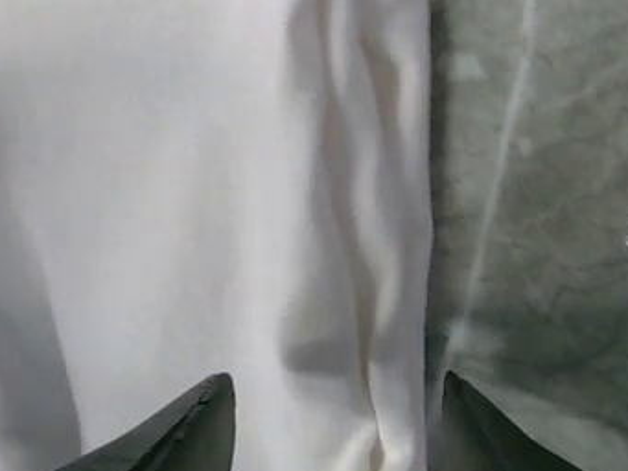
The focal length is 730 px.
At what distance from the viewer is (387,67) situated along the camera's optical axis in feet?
0.442

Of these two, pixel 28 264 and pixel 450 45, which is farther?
pixel 28 264

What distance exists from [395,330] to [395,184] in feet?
0.100

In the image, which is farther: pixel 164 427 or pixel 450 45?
pixel 450 45

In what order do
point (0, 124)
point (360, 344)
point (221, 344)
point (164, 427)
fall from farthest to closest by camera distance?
1. point (0, 124)
2. point (221, 344)
3. point (360, 344)
4. point (164, 427)

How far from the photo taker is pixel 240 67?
14.5 cm

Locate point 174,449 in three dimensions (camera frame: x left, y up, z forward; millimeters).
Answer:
(20, -31, 104)

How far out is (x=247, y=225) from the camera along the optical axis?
0.519ft

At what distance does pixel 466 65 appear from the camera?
5.19 inches

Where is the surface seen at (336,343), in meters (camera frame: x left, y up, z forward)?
(-0.005, -0.023, 0.154)

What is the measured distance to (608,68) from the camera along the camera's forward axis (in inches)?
4.58

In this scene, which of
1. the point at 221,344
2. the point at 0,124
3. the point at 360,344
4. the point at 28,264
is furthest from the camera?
the point at 28,264

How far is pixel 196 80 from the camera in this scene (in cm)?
15.5

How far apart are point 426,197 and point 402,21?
3.3 centimetres

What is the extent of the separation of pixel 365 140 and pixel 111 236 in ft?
0.284

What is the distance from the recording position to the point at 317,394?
0.158 metres

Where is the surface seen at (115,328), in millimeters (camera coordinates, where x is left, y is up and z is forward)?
(56, -27, 209)

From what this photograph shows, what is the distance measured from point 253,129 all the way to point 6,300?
0.136 metres

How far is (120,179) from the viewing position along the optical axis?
0.185 meters

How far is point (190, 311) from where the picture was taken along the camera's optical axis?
0.184 meters

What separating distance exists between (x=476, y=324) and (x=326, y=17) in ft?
0.222

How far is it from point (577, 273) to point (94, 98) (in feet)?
0.387
